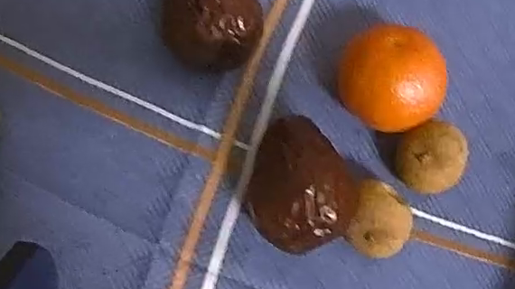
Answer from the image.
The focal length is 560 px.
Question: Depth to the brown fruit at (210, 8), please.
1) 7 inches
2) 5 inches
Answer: 1

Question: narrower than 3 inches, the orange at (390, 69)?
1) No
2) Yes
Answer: 2

